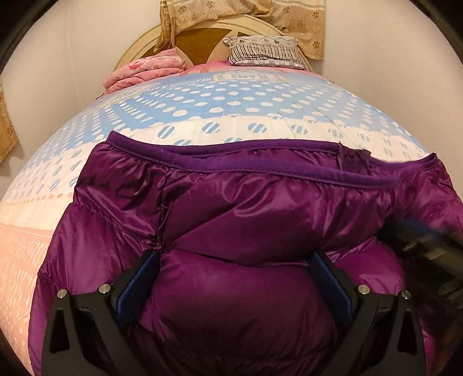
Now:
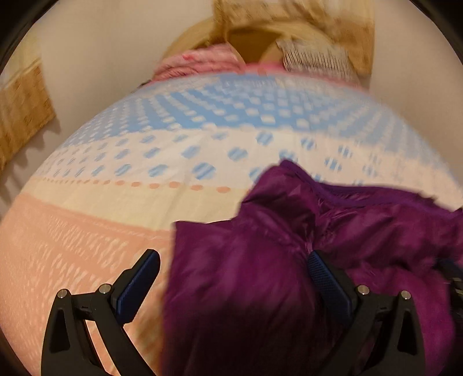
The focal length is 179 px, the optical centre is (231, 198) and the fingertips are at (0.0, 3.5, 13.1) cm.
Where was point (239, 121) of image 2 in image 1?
[152, 121]
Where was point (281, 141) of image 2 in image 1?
[181, 131]
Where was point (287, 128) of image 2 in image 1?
[195, 118]
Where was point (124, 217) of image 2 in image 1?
[49, 224]
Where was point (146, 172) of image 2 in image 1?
[68, 183]
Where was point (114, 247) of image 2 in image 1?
[40, 249]
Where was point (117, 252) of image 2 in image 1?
[42, 254]
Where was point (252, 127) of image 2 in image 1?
[160, 124]
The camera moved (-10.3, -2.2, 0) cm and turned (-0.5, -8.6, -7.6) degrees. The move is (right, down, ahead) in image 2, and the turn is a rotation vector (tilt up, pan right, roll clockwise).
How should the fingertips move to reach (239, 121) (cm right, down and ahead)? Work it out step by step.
Match in image 1: (152, 121)
Lens distortion: too large to triangulate
Depth by eye ≈ 32.2 cm
Right of the camera ≈ 1.5 cm
Down from the camera ≈ -14.8 cm
Offset = (right, down, depth) - fingertips = (1.5, -14.8, 32.2) - (0.0, 3.5, 13.1) = (1.5, -18.3, 19.1) cm
Between the fingers? no
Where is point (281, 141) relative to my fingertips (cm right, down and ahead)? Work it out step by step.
Match in image 1: (181, 131)
Lens distortion: too large to triangulate
Depth by eye ≈ 26.4 cm
Right of the camera ≈ 7.8 cm
Down from the camera ≈ -9.0 cm
Offset = (right, down, depth) - fingertips = (7.8, -9.0, 26.4) - (0.0, 3.5, 13.1) = (7.8, -12.5, 13.3) cm
Between the fingers? no
